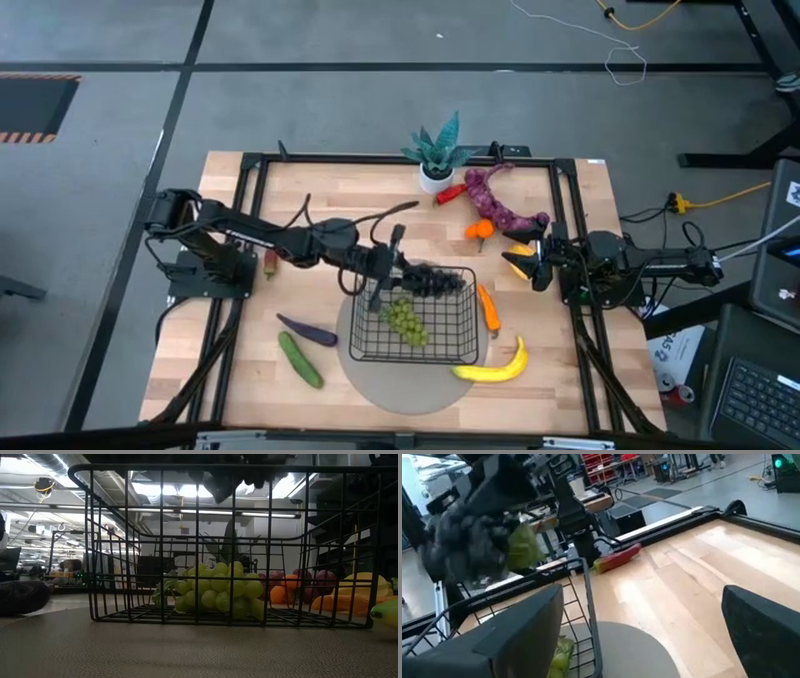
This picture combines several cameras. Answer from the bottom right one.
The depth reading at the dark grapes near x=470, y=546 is 0.249 meters.
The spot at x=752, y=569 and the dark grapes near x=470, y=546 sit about 0.441 meters from each other.
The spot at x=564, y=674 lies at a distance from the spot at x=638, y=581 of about 0.268 meters.
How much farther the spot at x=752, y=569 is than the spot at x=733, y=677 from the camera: 0.177 meters.
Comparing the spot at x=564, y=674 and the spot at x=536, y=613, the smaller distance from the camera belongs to the spot at x=536, y=613.
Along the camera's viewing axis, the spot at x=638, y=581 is 0.600 meters out.
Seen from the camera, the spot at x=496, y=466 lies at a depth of 0.287 meters.
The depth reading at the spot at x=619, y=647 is 0.422 meters.
